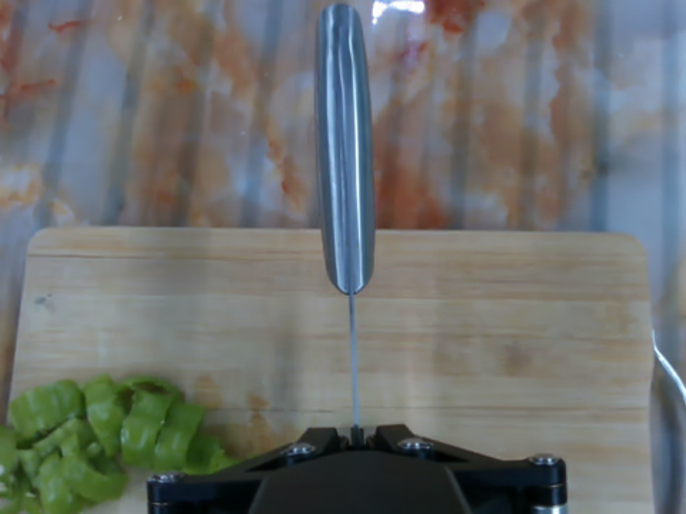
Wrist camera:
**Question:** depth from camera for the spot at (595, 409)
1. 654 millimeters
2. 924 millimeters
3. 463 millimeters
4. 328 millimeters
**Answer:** 4

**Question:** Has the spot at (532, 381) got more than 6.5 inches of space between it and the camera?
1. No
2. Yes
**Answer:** 2

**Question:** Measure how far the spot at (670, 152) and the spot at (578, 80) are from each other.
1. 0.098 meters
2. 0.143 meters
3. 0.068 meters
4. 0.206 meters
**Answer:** 3

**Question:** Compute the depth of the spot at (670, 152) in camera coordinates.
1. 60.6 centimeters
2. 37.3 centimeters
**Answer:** 2

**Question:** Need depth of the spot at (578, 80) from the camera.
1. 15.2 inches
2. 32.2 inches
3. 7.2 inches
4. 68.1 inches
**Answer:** 1

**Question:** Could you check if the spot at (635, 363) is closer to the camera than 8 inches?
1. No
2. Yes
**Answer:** 1

